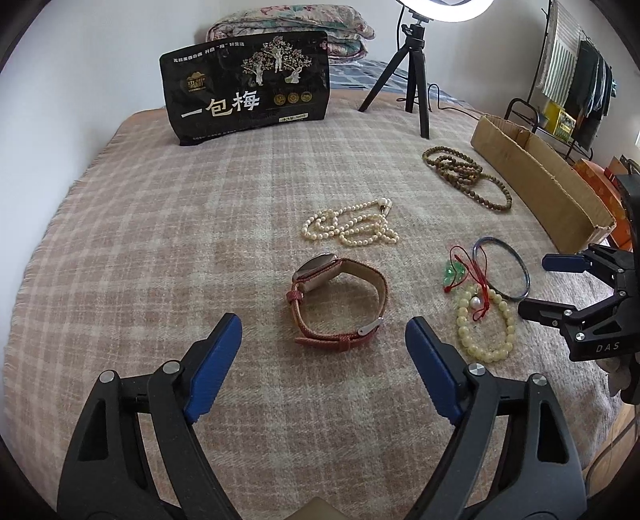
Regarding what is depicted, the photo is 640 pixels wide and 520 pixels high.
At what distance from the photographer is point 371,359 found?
0.133 m

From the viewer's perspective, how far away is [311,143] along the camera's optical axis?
11.32 inches

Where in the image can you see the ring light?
[447,5]

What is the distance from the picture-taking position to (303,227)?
19.0 centimetres

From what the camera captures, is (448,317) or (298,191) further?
(298,191)

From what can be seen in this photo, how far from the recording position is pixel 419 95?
0.317 metres

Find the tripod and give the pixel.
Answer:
(414, 76)

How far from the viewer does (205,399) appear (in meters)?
0.066

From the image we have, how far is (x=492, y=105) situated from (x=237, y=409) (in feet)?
8.046

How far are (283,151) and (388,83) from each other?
0.694 metres

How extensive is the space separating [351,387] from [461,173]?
0.878ft

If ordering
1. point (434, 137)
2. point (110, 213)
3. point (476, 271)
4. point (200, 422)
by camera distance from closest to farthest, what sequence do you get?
point (200, 422), point (476, 271), point (110, 213), point (434, 137)

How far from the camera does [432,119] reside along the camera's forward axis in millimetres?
405

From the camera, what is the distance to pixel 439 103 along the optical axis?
50.3cm

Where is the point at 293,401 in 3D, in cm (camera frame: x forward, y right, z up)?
(11.6, -1.5, -8.1)

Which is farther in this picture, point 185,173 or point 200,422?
point 185,173

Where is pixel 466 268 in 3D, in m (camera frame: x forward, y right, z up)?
(0.174, 0.118, -0.013)

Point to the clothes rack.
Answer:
(576, 80)

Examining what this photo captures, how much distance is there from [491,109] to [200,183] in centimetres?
235.8

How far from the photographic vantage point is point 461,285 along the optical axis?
16.5cm
